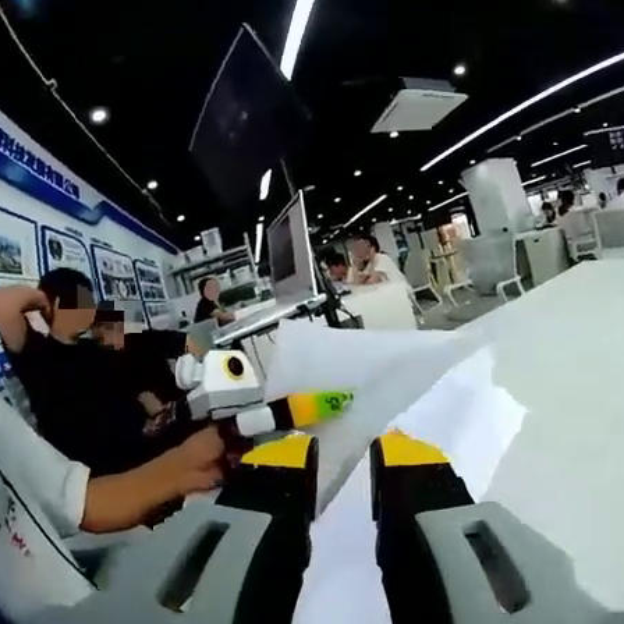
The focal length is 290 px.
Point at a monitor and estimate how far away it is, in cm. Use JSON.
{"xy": [291, 259], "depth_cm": 75.3}
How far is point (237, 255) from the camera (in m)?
4.849
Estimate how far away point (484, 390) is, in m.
0.182
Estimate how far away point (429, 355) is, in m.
0.208
